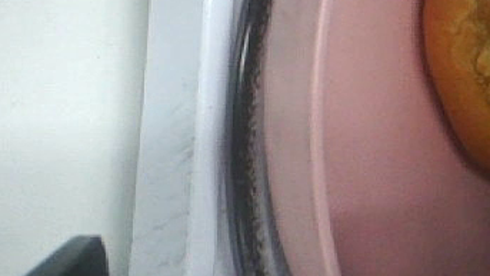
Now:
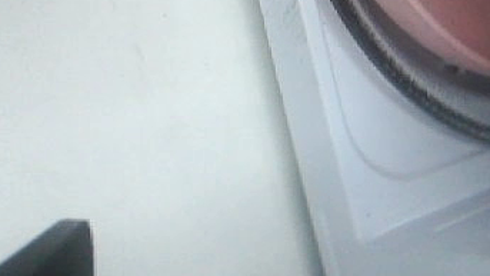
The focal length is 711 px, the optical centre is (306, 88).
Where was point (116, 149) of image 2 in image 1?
out of view
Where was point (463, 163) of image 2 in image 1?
out of view
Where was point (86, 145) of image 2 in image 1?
out of view
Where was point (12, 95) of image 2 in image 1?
out of view
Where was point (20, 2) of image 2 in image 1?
out of view
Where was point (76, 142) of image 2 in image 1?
out of view
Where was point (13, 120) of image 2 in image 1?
out of view
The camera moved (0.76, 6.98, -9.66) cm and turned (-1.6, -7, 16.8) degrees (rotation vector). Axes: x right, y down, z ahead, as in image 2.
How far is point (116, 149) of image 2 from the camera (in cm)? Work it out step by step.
In image 1: out of view, so can't triangulate
Depth ≈ 26.3 cm
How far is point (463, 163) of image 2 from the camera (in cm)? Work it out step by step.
In image 1: out of view, so can't triangulate
Depth ≈ 29.8 cm
